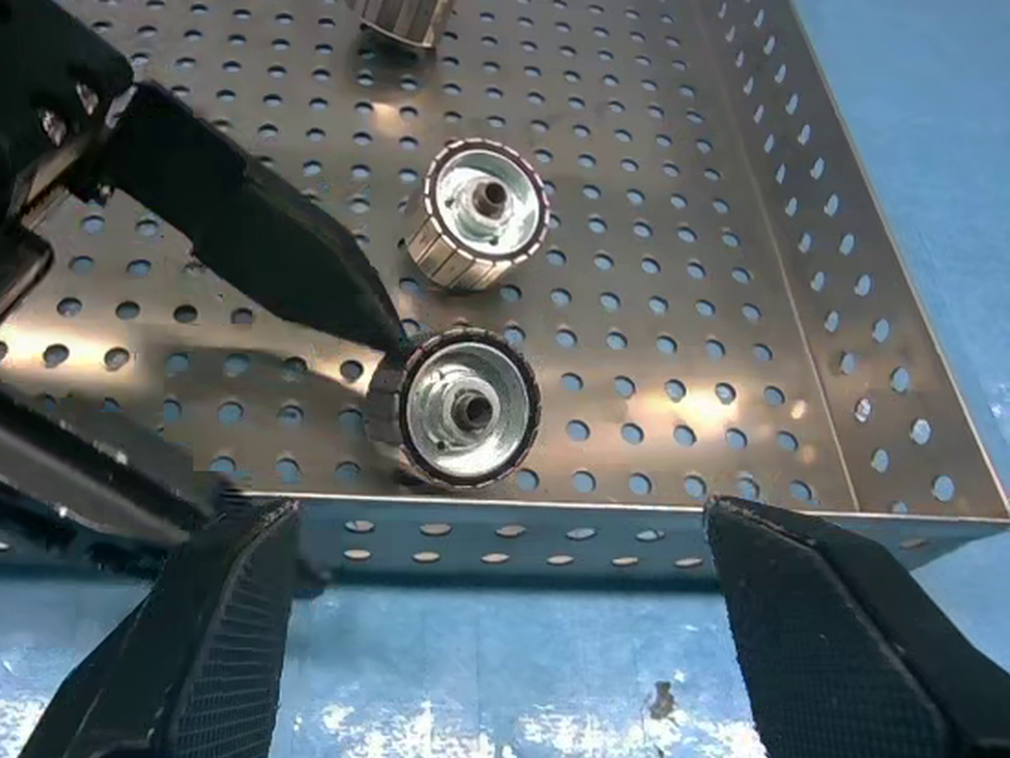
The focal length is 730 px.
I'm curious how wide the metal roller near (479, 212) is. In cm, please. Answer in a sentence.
The metal roller near (479, 212) is approximately 3.6 centimetres in width.
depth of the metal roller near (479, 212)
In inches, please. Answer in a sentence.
The metal roller near (479, 212) has a depth from the camera of 7.9 inches.
